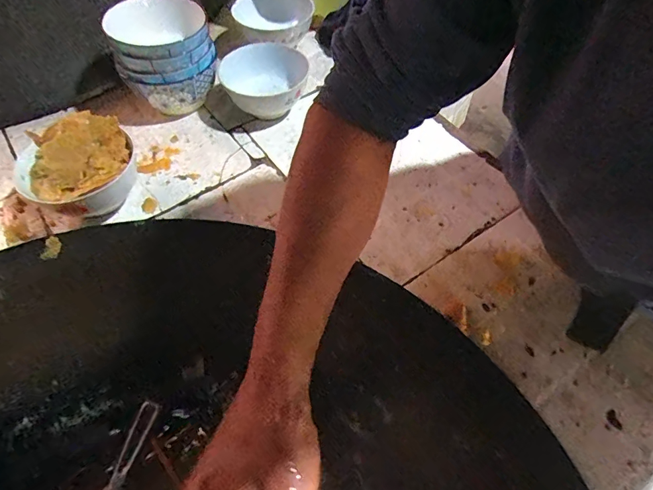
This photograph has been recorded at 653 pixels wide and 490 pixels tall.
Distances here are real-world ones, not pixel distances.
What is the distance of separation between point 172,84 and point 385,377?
17.39 inches

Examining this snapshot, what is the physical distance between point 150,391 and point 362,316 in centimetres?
27.6

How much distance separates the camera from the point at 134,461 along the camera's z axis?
1.556 feet

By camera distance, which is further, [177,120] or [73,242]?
[177,120]

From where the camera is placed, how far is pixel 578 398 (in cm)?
38.3

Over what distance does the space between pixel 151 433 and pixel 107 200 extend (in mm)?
275

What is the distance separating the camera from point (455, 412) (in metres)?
0.399

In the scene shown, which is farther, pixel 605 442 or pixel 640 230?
pixel 605 442

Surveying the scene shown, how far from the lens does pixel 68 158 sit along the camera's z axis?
0.473 m

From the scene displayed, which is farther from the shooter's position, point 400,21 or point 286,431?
point 400,21

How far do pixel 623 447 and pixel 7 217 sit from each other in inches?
26.94

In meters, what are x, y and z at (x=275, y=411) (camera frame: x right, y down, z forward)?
(-0.029, 0.096, 0.242)

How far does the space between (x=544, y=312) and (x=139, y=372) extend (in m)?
0.461

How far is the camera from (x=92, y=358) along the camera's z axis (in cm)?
49.3

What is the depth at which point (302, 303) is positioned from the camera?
0.281m

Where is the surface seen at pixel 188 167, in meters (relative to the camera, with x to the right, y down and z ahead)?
(-0.181, -0.101, 0.549)

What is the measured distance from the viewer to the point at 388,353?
441 mm

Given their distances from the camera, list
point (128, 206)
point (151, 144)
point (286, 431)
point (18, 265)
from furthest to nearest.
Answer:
point (151, 144)
point (128, 206)
point (18, 265)
point (286, 431)

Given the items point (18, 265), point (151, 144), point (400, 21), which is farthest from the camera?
point (151, 144)

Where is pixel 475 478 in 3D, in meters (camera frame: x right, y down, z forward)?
(0.131, 0.205, 0.369)

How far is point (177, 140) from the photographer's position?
578 mm

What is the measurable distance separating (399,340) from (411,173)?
0.217 metres

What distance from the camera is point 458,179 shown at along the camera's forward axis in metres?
0.537
